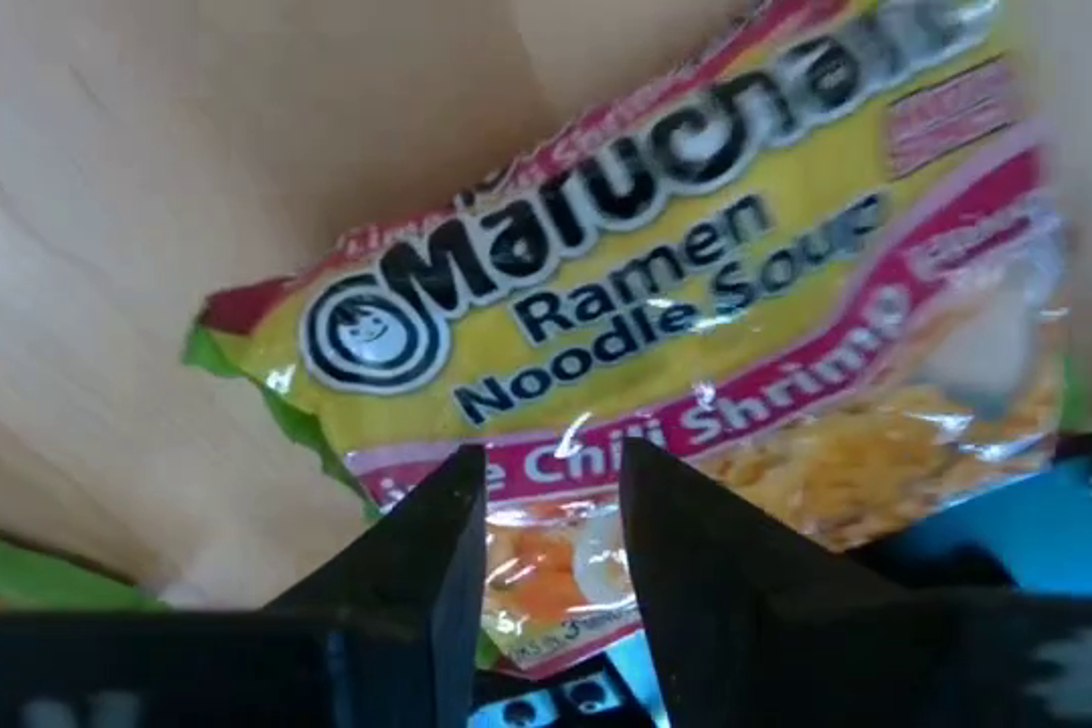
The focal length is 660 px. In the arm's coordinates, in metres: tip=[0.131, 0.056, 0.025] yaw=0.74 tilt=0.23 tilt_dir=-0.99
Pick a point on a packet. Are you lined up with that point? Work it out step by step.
Packet: at (692, 344)
Spot straight below the gripper: (550, 444)
Gap right in the image ≈ 0.022 m
Gap up in the image ≈ 0.018 m
Image right, in the arm's axes = (cos(yaw), sin(yaw)) = (cos(0.74), sin(0.74)) = (0.738, 0.674)
Image up, in the arm's axes = (-sin(yaw), cos(yaw)) = (-0.674, 0.738)
Move = gap right × image right + gap up × image up = 0.022 × (0.738, 0.674) + 0.018 × (-0.674, 0.738) = (0.004, 0.028) m
Goal = tip + move = (0.131, 0.056) + (0.004, 0.028) = (0.135, 0.084) m
Length of the move = √(0.004² + 0.028²) = 0.028 m
Lined up (within 0.02 m)? 0.028 ≥ 0.02, so no
